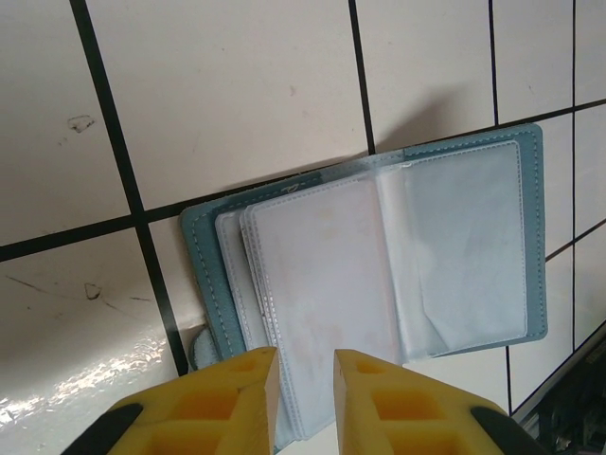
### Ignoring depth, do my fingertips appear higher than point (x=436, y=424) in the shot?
Yes.

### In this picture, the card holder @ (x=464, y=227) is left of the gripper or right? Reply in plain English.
Relative to the end effector, the card holder @ (x=464, y=227) falls on the right.

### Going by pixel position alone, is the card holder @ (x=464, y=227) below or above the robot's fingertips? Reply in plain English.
In the 2D image, the card holder @ (x=464, y=227) is above the robot's fingertips.

